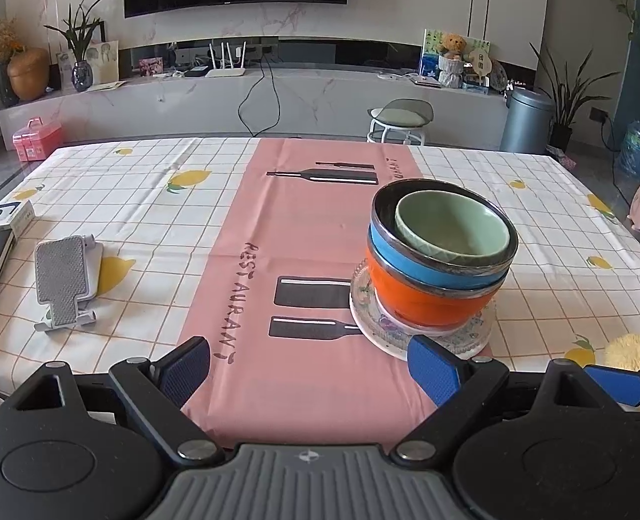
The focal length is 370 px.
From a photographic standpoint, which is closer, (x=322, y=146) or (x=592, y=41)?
(x=322, y=146)

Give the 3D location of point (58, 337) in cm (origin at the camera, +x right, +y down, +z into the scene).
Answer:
(-25.7, 7.8, 29.8)

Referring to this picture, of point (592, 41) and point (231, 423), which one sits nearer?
point (231, 423)

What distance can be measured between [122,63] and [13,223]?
187.3 cm

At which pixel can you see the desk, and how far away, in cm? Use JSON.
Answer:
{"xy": [106, 199], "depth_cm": 50.4}

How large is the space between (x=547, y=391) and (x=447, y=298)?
0.627 ft

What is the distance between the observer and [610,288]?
15.42 inches

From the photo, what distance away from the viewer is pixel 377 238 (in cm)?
27.8

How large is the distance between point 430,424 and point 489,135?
6.612 feet

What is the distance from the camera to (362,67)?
182.4 cm

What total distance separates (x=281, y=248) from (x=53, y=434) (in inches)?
14.79

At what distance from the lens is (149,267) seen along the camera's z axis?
0.388 meters

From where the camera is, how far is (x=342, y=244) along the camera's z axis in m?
0.436

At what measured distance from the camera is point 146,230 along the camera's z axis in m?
0.444

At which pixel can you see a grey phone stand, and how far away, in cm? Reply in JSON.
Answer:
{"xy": [61, 279], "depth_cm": 31.1}

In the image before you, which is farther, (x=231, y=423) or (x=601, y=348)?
(x=601, y=348)

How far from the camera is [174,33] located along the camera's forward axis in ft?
5.439

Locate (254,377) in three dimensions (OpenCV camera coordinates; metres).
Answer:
(-0.053, 0.096, 0.291)

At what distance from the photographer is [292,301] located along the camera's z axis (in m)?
0.361
